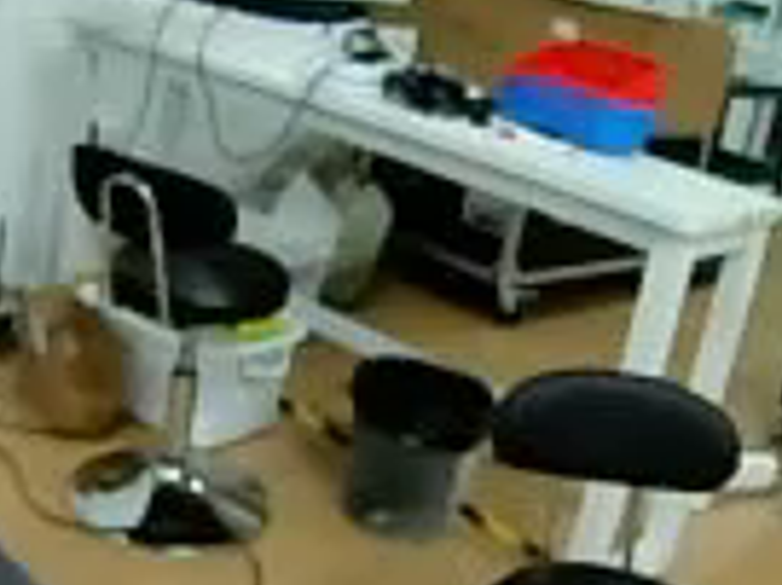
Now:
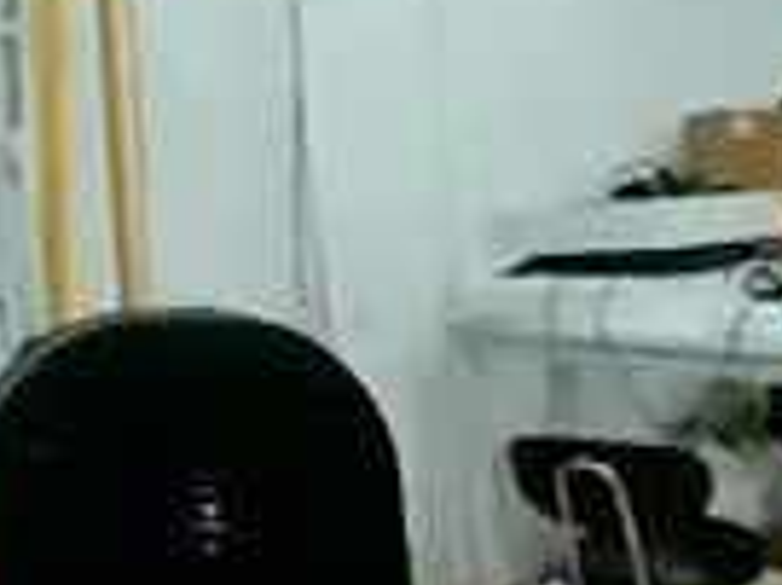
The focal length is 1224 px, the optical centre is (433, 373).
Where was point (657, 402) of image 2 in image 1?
[236, 131]
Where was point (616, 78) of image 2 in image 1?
out of view
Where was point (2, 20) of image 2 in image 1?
out of view
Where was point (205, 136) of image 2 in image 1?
out of view
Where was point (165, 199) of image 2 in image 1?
out of view
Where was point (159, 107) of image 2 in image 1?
out of view
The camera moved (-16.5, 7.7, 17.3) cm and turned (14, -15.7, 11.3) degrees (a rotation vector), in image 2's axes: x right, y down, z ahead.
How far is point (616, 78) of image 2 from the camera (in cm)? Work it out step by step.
Match in image 1: out of view, so can't triangulate
Depth by eye: about 297.6 cm
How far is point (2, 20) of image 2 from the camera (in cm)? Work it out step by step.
Match in image 1: out of view, so can't triangulate
Depth by eye: about 165.5 cm
